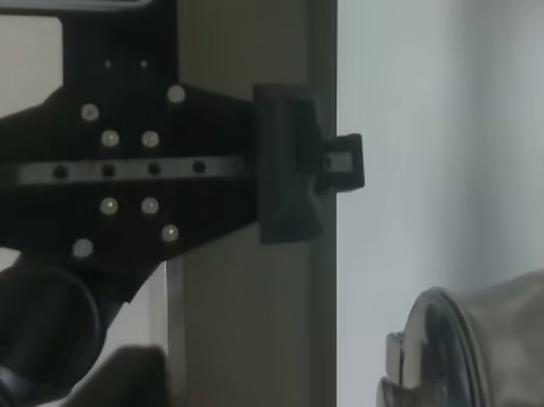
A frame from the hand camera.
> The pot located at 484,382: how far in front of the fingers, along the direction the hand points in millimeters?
159
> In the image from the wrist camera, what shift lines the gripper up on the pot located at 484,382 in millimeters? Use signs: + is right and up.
+48, -120
